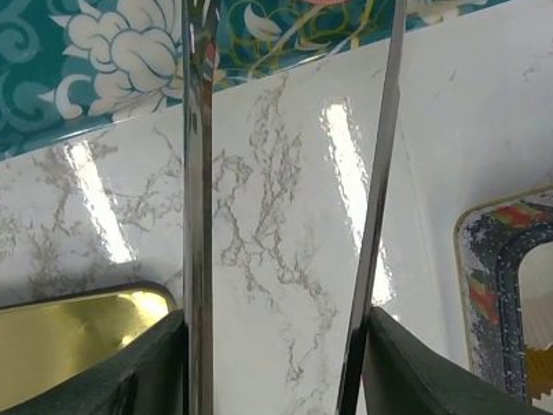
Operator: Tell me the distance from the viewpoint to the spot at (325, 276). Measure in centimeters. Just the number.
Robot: 26.7
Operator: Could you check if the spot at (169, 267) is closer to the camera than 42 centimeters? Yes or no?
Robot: yes
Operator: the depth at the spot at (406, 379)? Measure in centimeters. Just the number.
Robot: 9.3
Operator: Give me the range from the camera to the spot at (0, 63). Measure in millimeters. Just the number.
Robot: 220
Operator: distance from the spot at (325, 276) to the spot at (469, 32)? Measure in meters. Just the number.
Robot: 0.131
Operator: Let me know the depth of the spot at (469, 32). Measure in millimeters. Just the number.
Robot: 247
